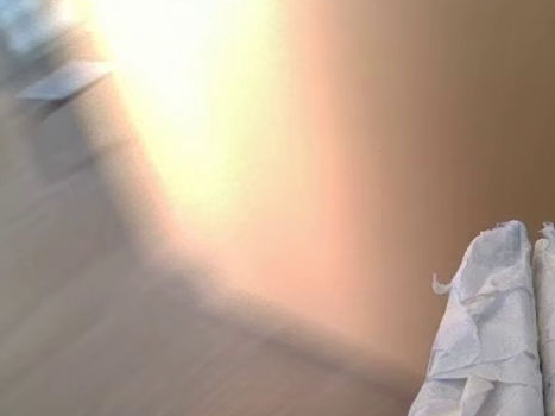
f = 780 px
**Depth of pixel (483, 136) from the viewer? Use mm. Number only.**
699

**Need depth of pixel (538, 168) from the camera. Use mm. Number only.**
668

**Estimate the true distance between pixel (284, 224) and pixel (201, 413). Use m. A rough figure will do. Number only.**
0.28

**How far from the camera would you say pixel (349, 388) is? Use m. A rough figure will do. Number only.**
1.04

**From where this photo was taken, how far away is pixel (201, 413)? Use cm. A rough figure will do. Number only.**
108

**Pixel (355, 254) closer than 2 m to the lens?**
yes

